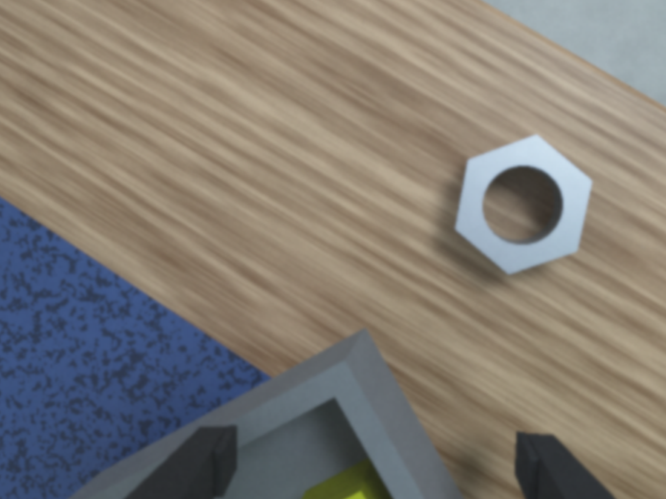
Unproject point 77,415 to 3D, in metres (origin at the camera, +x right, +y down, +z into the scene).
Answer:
(-0.082, 0.053, 0.222)

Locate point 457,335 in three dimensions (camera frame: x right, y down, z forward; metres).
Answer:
(0.037, 0.025, 0.198)

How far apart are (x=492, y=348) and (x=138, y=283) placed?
0.110 m

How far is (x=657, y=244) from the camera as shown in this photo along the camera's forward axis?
0.607 feet

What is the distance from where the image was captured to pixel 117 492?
179 millimetres

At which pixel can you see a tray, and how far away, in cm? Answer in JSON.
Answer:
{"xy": [276, 478], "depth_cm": 20.8}

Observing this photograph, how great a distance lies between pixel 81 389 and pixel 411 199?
0.121 meters

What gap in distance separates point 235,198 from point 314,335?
0.048 meters

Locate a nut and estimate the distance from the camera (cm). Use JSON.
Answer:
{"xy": [561, 219], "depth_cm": 17.3}

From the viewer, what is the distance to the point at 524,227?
191 mm

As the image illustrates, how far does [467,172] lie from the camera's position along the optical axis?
0.176 m

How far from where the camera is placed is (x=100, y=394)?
0.720 ft

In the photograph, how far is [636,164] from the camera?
0.184 metres

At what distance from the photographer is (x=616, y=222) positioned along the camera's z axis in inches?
7.34

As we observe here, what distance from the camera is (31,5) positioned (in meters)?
0.212

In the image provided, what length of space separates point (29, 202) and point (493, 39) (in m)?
0.150
